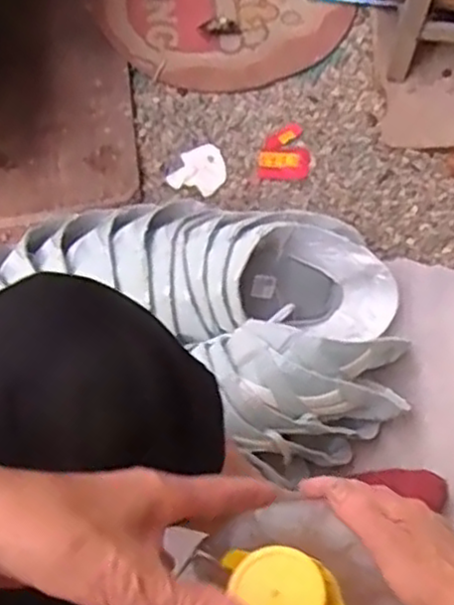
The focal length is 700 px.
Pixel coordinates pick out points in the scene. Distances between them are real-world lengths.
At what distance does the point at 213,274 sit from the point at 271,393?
0.154 meters

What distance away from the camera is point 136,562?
0.884 ft

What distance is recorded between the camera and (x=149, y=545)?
29.3cm

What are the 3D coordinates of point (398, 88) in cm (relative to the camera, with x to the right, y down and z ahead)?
(23.9, -28.6, 102.4)

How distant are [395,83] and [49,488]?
34.83 inches

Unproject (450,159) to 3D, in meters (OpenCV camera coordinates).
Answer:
(0.298, -0.183, 0.966)

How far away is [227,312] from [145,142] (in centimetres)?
33.6

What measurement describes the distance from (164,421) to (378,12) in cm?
84.7

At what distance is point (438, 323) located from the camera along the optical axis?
0.847 metres

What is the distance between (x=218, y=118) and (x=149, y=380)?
694 millimetres

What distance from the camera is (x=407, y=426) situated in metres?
0.786

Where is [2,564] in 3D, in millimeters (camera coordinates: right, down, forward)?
(-87, 103, 265)

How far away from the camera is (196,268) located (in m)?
0.776

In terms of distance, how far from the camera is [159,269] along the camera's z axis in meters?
0.777

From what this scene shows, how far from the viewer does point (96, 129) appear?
3.333 feet

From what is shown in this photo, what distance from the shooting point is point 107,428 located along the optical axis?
0.393 metres

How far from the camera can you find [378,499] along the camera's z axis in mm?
424
